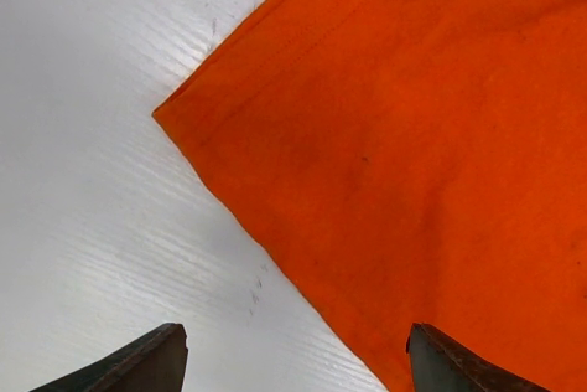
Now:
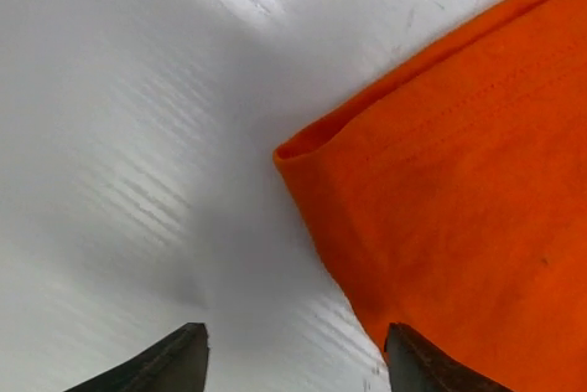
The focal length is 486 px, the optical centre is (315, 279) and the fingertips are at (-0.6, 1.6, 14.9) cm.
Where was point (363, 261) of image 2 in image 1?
[235, 182]
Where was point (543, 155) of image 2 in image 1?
[338, 82]
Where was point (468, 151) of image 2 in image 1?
[287, 89]
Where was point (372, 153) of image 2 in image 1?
[217, 101]
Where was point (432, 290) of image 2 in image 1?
[291, 196]
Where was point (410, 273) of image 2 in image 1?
[271, 186]
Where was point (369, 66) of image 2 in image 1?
[198, 52]
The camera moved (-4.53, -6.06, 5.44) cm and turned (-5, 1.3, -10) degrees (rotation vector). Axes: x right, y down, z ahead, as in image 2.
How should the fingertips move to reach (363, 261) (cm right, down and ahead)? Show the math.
In image 1: (235, 182)
Lens distortion: small
Without the rotation = (235, 182) rotated by (5, -1.3, 10) degrees = (244, 123)
Disparity in y = 123 − 261 = -138 px
Pixels from centre = 123 − 279 = -156 px
Depth = (focal length × move down − pixels from centre × move ahead) / disparity = (486 × (-6.06) − (-156) × 5.44) / (-138) = (-2945.16 − (-848.64)) / (-138) = -2096.52 / (-138) = 15.2 cm
Right of the camera = (x − centre x) × depth / focal length = (363 − 315) × 15.2 / 486 = 1.5 cm
Down from the camera = (y − centre y) × depth / focal length = (261 − 279) × 15.2 / 486 = -0.6 cm
From the fingertips = (right, down, depth) − fingertips = (1.5, -0.6, 15.2) − (-0.6, 1.6, 14.9) = (2.1, -2.2, 0.3) cm
Between the fingers? no
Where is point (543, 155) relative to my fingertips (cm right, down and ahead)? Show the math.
In image 1: (338, 82)
Lens distortion: small
Without the rotation = (338, 82) rotated by (5, -1.3, 10) degrees = (367, 38)
Disparity in x = 367 − 543 = -176 px
Pixels from centre = 367 − 315 = 52 px
Depth = (focal length × move right − pixels from centre × move ahead) / disparity = (486 × (-4.53) − 52 × 5.44) / (-176) = (-2201.58 − 282.88) / (-176) = -2484.46 / (-176) = 14.1 cm
Right of the camera = (x − centre x) × depth / focal length = (543 − 315) × 14.1 / 486 = 6.6 cm
Down from the camera = (y − centre y) × depth / focal length = (155 − 279) × 14.1 / 486 = -3.6 cm
From the fingertips = (right, down, depth) − fingertips = (6.6, -3.6, 14.1) − (-0.6, 1.6, 14.9) = (7.2, -5.2, -0.8) cm
Between the fingers? no
